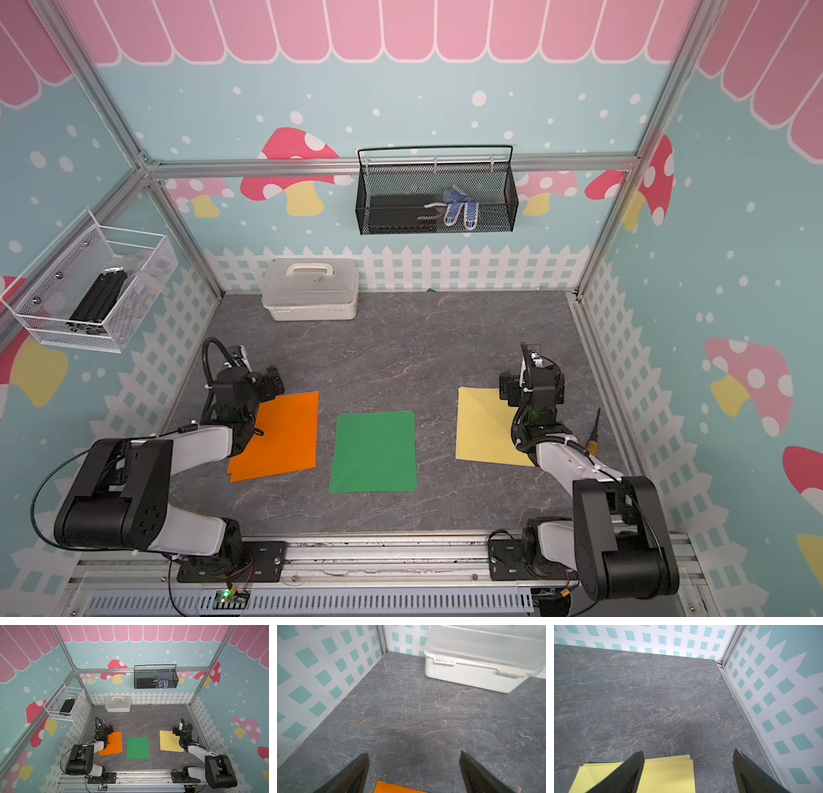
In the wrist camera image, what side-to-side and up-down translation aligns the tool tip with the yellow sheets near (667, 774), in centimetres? 3.6 cm to the left, 9.7 cm down
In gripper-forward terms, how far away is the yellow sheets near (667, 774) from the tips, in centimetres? 4.1 cm
